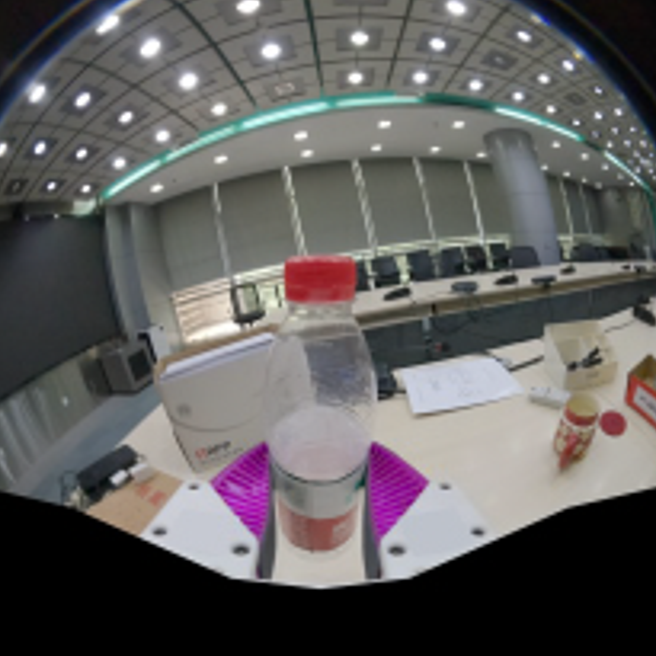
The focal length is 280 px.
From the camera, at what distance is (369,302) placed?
2.062 meters

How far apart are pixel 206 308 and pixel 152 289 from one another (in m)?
1.193

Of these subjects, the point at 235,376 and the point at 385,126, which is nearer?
the point at 235,376

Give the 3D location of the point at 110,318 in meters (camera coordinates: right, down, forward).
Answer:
(-3.351, -0.173, 3.333)

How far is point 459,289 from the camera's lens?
5.916 feet

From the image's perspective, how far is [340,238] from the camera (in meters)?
5.091

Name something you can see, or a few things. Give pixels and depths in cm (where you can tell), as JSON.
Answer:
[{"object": "red box", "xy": [651, 401]}, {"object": "counter", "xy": [507, 459], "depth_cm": 36.7}, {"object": "clear plastic bottle", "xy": [321, 411]}, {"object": "red patterned mug", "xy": [580, 420]}]

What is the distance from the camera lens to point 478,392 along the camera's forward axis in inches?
23.08

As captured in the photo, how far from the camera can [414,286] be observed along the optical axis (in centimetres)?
242.6

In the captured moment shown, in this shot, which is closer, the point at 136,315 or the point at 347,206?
the point at 136,315

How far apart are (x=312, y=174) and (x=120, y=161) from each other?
3498mm

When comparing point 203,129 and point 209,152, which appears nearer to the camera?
point 203,129

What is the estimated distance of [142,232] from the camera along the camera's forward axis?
383.2 cm

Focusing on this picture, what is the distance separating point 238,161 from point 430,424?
4529 millimetres

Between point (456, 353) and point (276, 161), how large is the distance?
4.144m

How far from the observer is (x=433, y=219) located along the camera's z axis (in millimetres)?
5224

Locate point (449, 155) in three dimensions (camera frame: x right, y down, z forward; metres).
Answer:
(2.588, -3.668, 4.645)

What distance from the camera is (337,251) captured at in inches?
202.22
